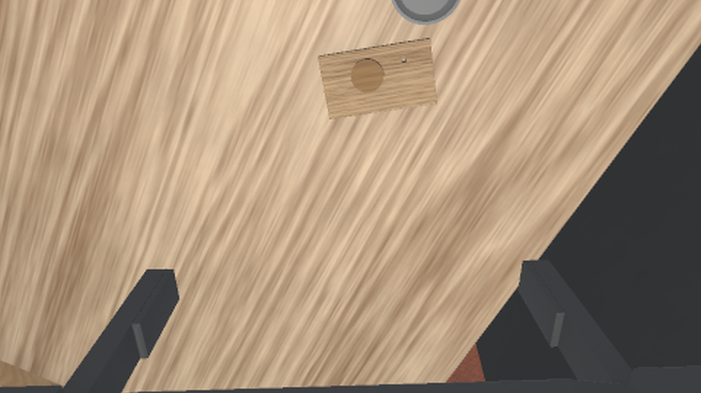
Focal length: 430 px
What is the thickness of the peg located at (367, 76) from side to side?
0.03m

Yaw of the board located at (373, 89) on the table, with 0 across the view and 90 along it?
10 deg

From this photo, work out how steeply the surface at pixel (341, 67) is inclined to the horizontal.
0 deg

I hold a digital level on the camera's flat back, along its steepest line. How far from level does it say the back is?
25 deg

